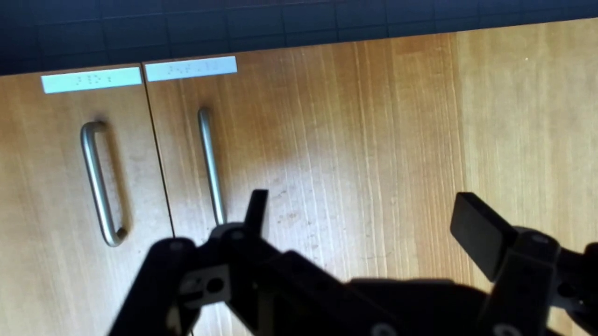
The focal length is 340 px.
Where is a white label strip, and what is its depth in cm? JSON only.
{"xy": [218, 66], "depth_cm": 30.0}
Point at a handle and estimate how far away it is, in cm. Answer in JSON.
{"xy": [92, 127], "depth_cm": 27.4}
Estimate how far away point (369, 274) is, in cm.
34.6
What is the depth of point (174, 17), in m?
0.579
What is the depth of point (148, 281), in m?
0.091
